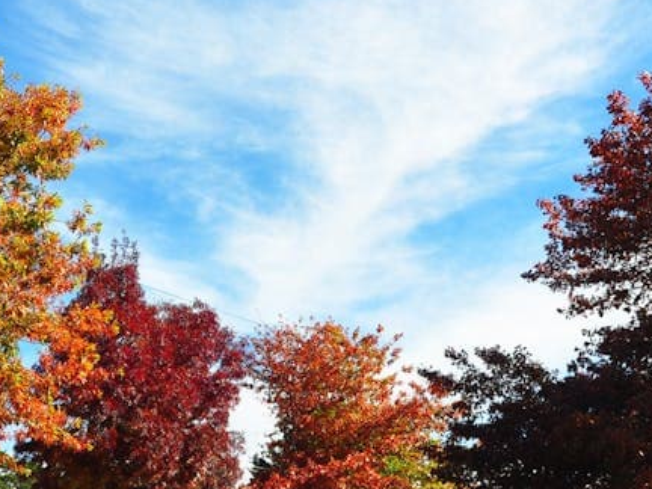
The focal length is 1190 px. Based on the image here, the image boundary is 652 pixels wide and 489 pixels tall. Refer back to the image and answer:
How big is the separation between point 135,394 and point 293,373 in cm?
1448

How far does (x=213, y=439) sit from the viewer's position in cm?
2529

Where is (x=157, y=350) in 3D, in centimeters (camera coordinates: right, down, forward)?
(-356, 225, 2504)

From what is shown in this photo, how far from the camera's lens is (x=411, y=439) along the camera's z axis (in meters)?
38.8

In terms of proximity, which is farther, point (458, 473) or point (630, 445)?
point (458, 473)

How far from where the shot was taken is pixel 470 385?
76.4 ft

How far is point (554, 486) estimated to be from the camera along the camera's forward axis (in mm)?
21893

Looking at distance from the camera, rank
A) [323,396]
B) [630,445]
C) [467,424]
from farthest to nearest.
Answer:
[323,396] → [467,424] → [630,445]

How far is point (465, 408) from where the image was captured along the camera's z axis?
23.4m

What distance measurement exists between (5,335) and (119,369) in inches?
339

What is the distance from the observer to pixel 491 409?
23.0 metres

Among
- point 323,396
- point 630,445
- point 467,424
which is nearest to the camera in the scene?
point 630,445

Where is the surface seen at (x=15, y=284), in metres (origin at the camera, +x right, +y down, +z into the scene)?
(-3.87, 0.50, 14.62)

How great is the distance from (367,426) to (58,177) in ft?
76.9

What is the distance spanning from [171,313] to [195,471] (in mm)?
3665

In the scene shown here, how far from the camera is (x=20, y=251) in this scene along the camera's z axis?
14.6 meters

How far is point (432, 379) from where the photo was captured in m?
23.8

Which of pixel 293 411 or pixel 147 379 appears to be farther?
pixel 293 411

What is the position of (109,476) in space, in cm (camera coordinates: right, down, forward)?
(-440, 471, 2401)

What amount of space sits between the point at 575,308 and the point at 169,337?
846 cm

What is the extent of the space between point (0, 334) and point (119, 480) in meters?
10.6

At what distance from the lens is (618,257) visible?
2235 cm
